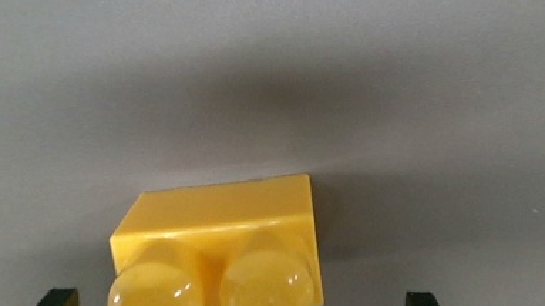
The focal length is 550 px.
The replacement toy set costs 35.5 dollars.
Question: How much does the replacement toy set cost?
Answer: 35.5 dollars

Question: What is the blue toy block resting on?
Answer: The block is yellow, and it's on a grey surface.

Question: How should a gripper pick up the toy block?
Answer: Close the jaws evenly on its opposite flat sides.

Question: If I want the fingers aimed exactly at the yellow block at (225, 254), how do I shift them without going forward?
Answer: Left by 0.2 inches, up by 0.5 inches

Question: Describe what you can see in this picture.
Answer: A shiny yellow toy block with rounded knobs sits at the bottom of the view, on a plain grey surface. Soft shadows fall on the surface around it, and two dark tips, probably the gripper's, show at the bottom edge.

